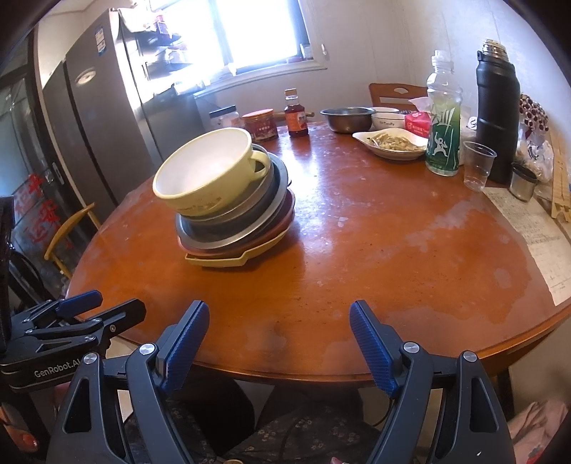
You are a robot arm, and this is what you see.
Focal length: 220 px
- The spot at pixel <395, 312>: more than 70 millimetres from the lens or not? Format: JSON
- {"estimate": true}
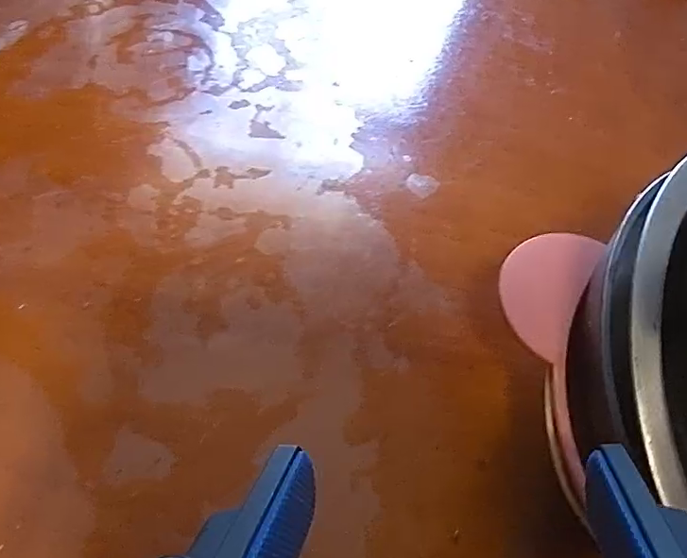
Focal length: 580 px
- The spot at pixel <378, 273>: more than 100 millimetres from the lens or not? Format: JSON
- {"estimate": true}
